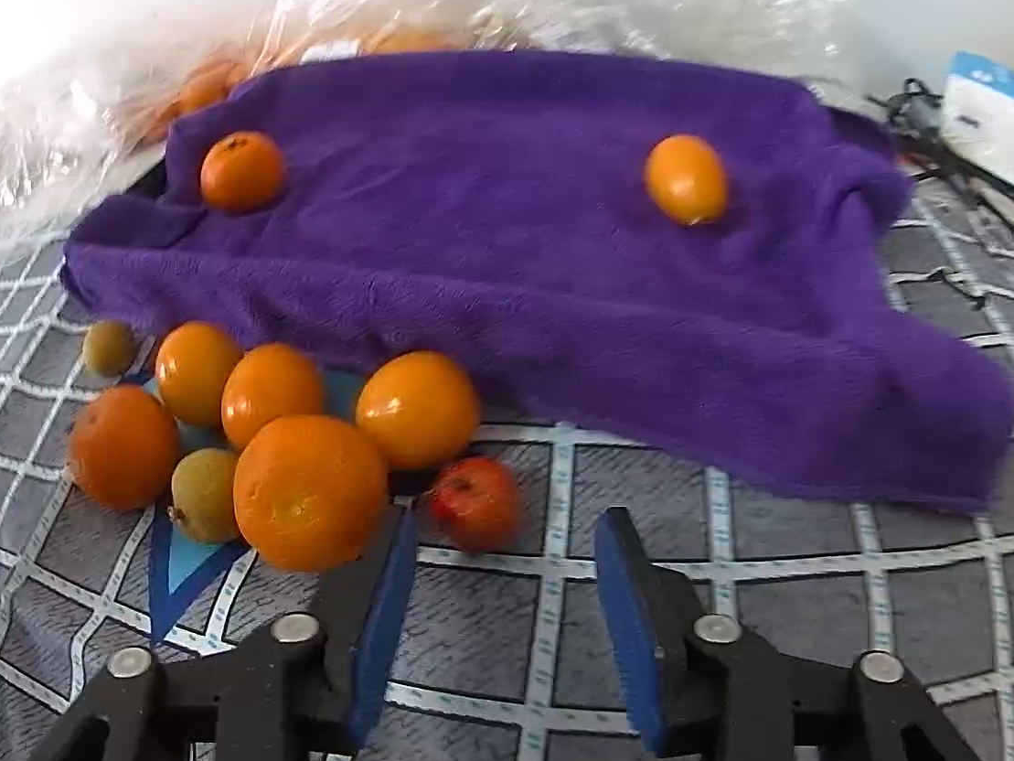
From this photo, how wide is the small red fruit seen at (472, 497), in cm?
Approx. 2.1 centimeters

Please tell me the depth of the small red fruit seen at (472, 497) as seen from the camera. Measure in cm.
Approx. 13.0 centimeters

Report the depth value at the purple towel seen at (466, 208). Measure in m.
Approx. 0.227 meters

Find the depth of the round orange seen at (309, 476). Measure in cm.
Approx. 12.2 centimeters

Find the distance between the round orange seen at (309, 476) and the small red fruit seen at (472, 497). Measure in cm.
Approx. 3.8 centimeters

